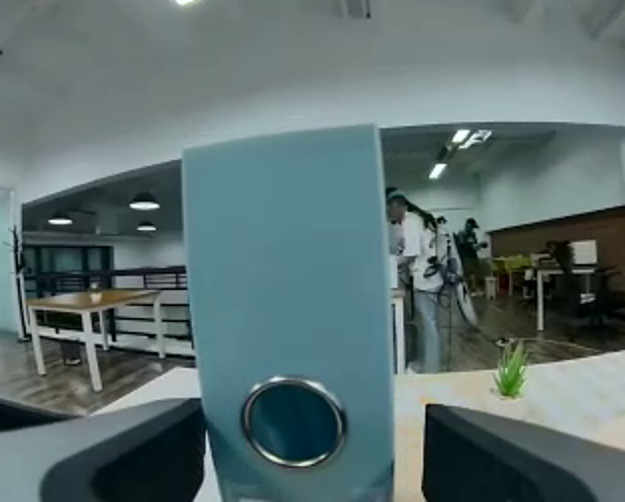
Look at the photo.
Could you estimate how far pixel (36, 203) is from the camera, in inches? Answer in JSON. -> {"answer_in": 143.7}
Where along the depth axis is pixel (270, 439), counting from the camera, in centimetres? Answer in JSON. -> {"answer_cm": 8.3}
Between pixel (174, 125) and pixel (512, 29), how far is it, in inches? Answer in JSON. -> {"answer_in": 140.5}
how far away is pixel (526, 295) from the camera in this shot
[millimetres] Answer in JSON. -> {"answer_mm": 4382}
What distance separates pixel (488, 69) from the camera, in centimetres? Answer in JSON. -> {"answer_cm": 229.5}
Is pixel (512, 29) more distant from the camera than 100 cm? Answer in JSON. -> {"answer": true}
